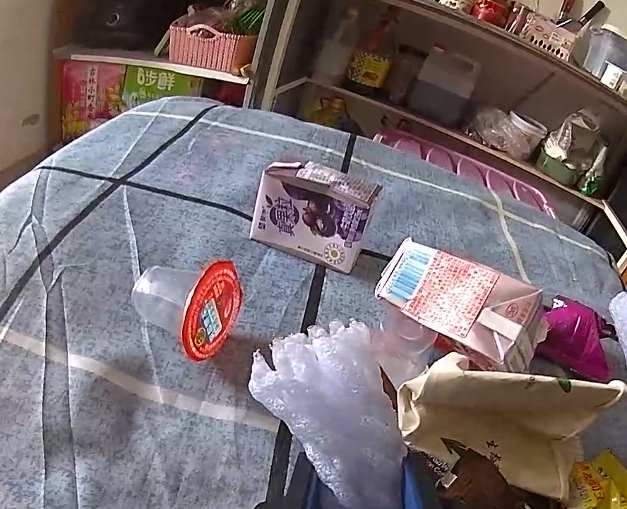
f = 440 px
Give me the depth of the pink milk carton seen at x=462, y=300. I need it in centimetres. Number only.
17.8
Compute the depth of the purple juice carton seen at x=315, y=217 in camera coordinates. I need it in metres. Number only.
0.270
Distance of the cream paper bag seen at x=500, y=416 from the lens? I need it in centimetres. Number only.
15.5
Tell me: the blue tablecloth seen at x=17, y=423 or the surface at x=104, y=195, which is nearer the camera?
blue tablecloth seen at x=17, y=423
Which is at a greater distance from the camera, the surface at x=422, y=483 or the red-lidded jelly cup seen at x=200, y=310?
red-lidded jelly cup seen at x=200, y=310
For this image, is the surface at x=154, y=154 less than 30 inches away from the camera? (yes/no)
Yes.
